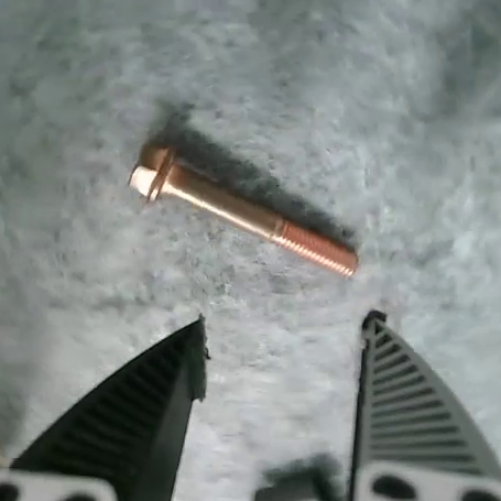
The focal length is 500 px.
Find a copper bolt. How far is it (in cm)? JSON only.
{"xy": [160, 175], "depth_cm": 14.3}
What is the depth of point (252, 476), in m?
0.23
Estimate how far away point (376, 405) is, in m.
0.09
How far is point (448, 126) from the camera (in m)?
0.14
